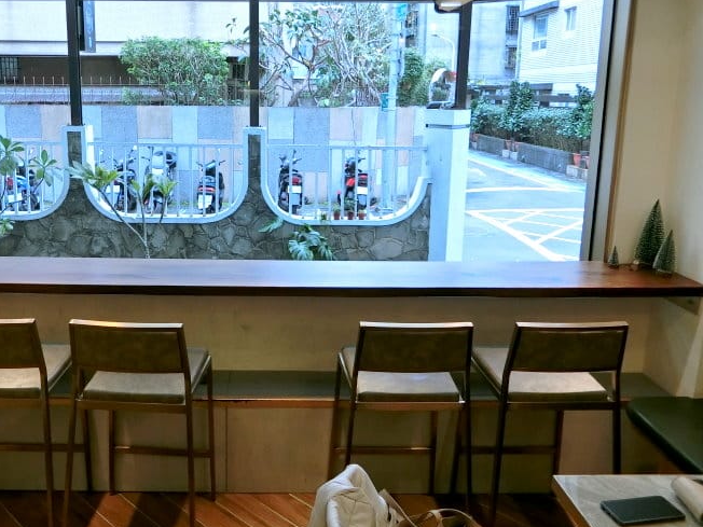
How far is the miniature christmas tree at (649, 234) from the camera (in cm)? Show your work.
Endpoints: (660, 204), (637, 265)
Actual size: about 28.4 cm
Size in pixels = sqrt((660 - 637)^2 + (265 - 204)^2) = 65 px
Focal length: about 620 px
Depth = focal length * actual size / size in pixels = 620 * 28.4 / 65 = 270.9 cm
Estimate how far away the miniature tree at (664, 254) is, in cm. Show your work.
Endpoints: (671, 229), (667, 274)
Actual size: about 18.6 cm
Size in pixels = sqrt((671 - 667)^2 + (274 - 229)^2) = 45 px
Depth = focal length * actual size / size in pixels = 620 * 18.6 / 45 = 256.3 cm
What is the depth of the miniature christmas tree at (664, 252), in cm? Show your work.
Endpoints: (670, 229), (665, 274)
Actual size: about 18.6 cm
Size in pixels = sqrt((670 - 665)^2 + (274 - 229)^2) = 45 px
Depth = focal length * actual size / size in pixels = 620 * 18.6 / 45 = 256.3 cm
